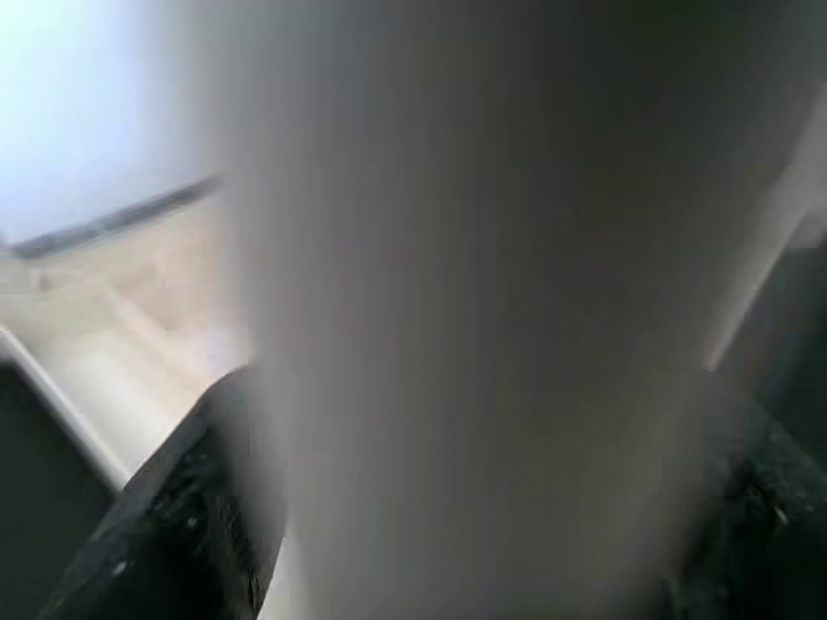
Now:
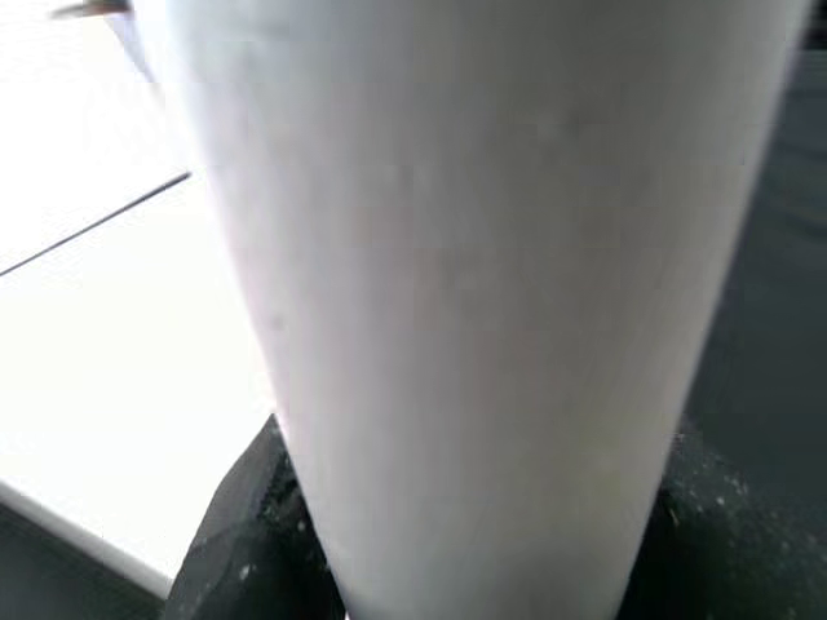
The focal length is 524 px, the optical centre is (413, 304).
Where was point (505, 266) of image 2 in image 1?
out of view
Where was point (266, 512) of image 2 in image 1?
on the gripper
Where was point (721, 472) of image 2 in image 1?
on the gripper
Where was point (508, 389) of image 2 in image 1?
out of view
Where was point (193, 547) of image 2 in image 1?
on the gripper
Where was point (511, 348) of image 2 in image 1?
out of view
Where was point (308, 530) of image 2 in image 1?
on the gripper
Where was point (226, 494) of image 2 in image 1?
on the gripper
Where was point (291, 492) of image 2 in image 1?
on the gripper
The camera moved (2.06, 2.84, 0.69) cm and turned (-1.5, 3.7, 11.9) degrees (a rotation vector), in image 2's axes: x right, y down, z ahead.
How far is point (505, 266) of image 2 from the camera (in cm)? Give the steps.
Match in image 1: out of view, so can't triangulate
Depth by eye ≈ 4.2 cm
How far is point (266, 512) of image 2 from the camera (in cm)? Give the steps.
Match in image 1: it moves with the camera, so can't triangulate
Depth by eye ≈ 5.9 cm
